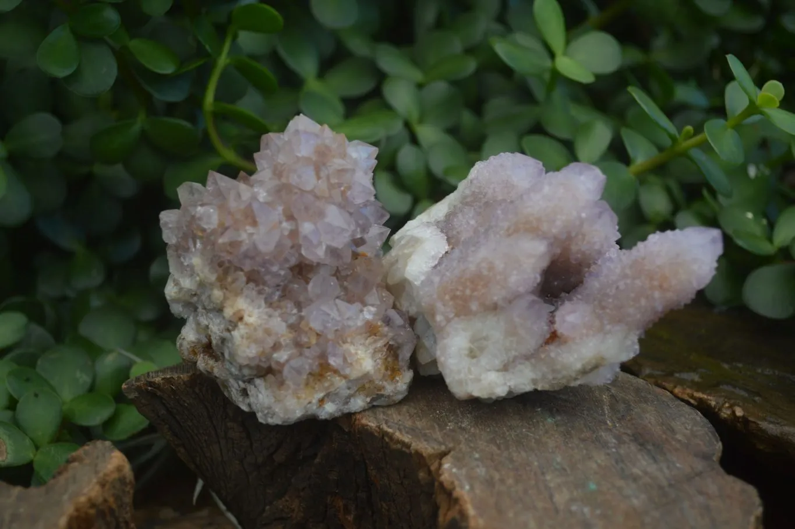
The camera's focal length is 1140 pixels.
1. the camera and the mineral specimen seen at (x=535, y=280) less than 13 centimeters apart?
No
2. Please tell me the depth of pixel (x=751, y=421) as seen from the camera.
About 31.3 centimeters from the camera.
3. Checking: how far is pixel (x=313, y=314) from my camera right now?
I'd say 28.2 centimeters.
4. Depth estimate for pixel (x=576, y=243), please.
Looks like 28.5 centimeters.
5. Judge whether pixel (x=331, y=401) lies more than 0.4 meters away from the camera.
No
